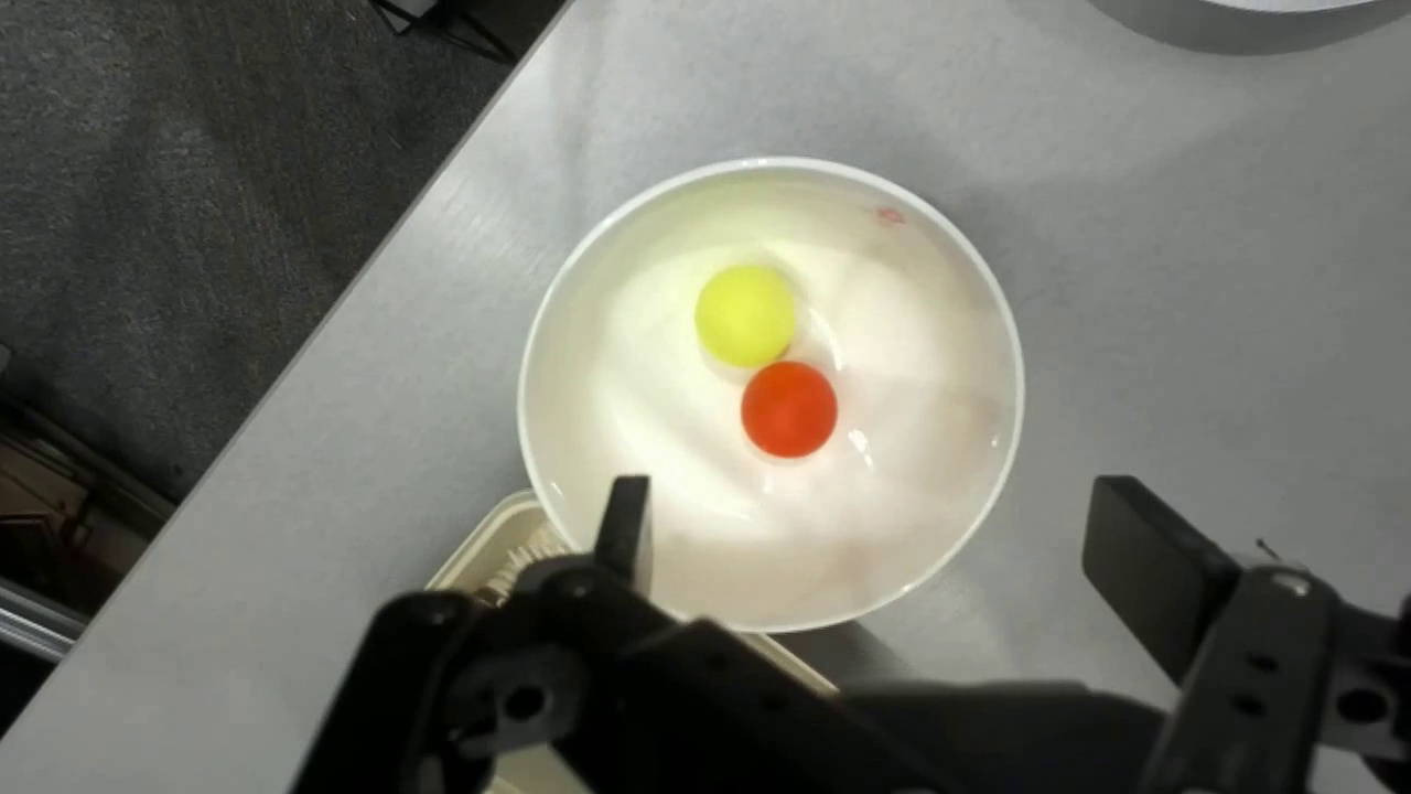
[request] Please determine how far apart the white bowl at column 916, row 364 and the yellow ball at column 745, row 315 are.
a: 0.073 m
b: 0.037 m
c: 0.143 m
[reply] a: 0.073 m
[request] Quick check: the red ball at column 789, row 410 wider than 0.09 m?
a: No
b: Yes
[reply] a: No
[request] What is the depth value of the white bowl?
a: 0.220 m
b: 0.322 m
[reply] b: 0.322 m
